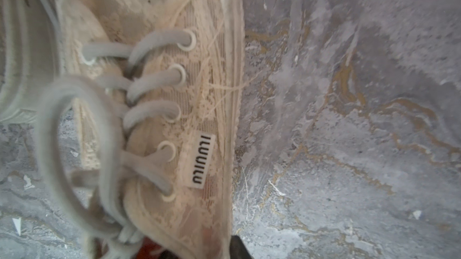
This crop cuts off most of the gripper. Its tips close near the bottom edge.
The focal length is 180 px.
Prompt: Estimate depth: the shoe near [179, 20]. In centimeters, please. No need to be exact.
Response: 8

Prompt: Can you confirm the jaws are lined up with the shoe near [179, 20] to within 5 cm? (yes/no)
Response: no

